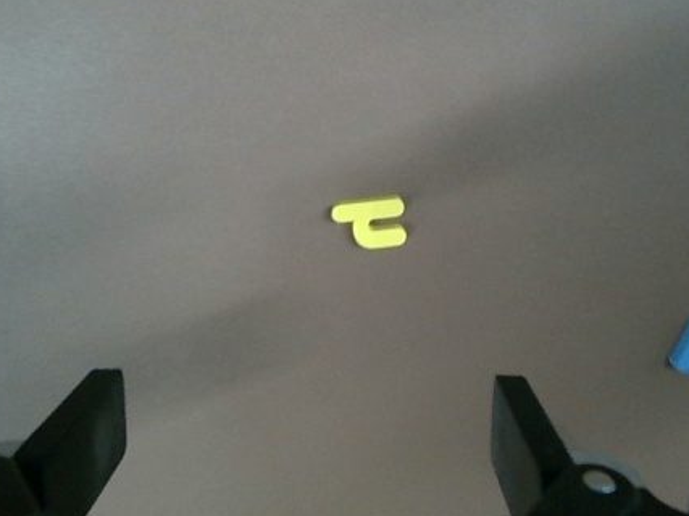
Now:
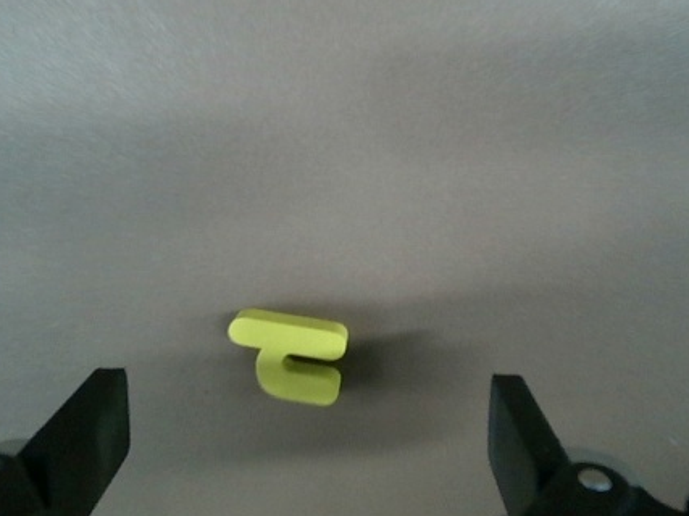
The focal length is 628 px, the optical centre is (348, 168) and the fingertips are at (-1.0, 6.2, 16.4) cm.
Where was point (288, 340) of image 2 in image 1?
[368, 211]
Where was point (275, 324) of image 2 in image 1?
[358, 204]
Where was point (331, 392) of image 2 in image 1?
[402, 236]
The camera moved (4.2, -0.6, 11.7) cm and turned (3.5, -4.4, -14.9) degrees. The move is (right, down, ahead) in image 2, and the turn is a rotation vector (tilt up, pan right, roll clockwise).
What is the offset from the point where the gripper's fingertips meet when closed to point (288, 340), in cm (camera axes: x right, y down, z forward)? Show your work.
Same point in image 1: (368, 211)
Lens distortion: small
Corrected for the turn = (368, 211) rotated by (-3.5, 4.4, 14.9) degrees = (399, 260)
Disparity in x = 399 - 288 = 111 px
Pixels from centre = 399 - 348 = 51 px
Depth = (focal length * move right - pixels from centre * move ahead) / disparity = (628 * 4.2 - 51 * 11.7) / 111 = (2637.6 - 596.7) / 111 = 2040.9 / 111 = 18.4 cm
Right of the camera = (x - centre x) * depth / focal length = (288 - 348) * 18.4 / 628 = -1.8 cm
Down from the camera = (y - centre y) * depth / focal length = (340 - 168) * 18.4 / 628 = 5.0 cm
From the fingertips = (right, down, depth) - fingertips = (-1.8, 5.0, 18.4) - (-1.0, 6.2, 16.4) = (-0.8, -1.2, 2.0) cm
Would closing now pinch that exact spot? no
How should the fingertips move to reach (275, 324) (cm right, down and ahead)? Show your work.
Same point in image 1: (358, 204)
Lens distortion: small
Corrected for the turn = (358, 204) rotated by (-3.5, 4.4, 14.9) degrees = (391, 250)
Disparity in x = 391 - 275 = 116 px
Pixels from centre = 391 - 348 = 43 px
Depth = (focal length * move right - pixels from centre * move ahead) / disparity = (628 * 4.2 - 43 * 11.7) / 116 = (2637.6 - 503.1) / 116 = 2134.5 / 116 = 18.4 cm
Right of the camera = (x - centre x) * depth / focal length = (275 - 348) * 18.4 / 628 = -2.1 cm
Down from the camera = (y - centre y) * depth / focal length = (324 - 168) * 18.4 / 628 = 4.6 cm
From the fingertips = (right, down, depth) - fingertips = (-2.1, 4.6, 18.4) - (-1.0, 6.2, 16.4) = (-1.1, -1.6, 2.0) cm
Would closing now pinch that exact spot? no
